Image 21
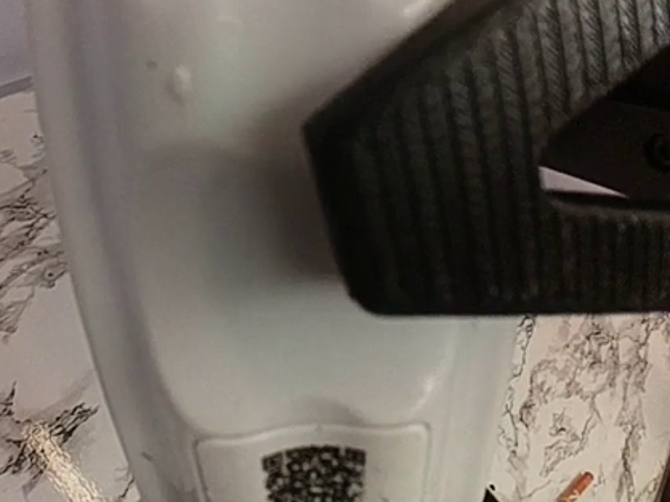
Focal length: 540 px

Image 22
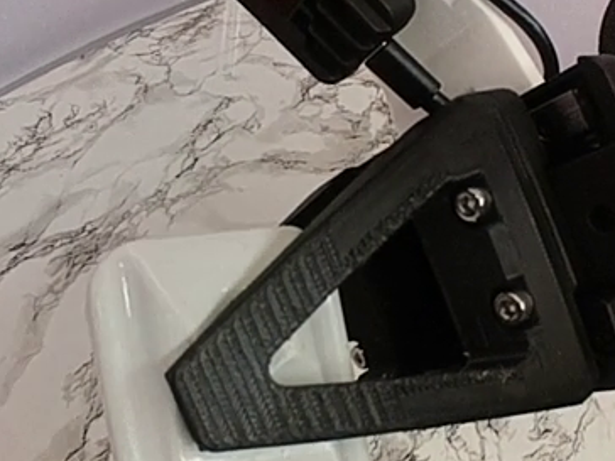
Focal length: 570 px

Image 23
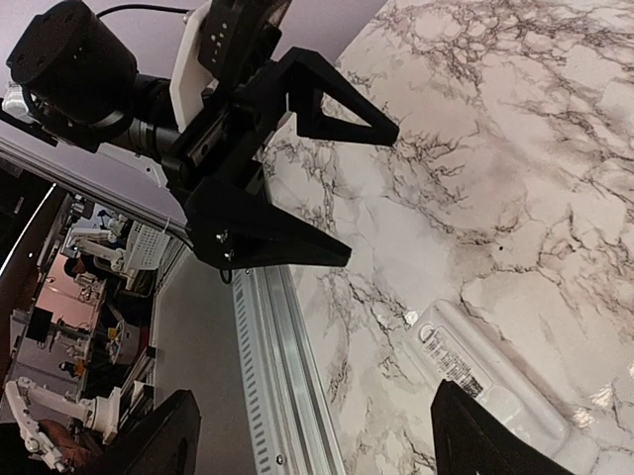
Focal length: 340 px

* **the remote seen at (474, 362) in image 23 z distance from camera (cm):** 17.6
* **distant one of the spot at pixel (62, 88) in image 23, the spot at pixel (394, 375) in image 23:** spot at pixel (394, 375) in image 23
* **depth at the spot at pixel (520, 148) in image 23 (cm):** 22.6
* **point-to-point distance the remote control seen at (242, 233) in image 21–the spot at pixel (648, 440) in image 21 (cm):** 55.4
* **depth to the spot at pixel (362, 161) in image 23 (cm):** 38.6
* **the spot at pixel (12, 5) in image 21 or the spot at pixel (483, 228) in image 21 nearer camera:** spot at pixel (483, 228) in image 21
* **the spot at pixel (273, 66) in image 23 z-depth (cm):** 18.7
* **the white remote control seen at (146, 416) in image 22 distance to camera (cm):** 8.8
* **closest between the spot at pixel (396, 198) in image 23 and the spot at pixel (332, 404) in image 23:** spot at pixel (332, 404) in image 23
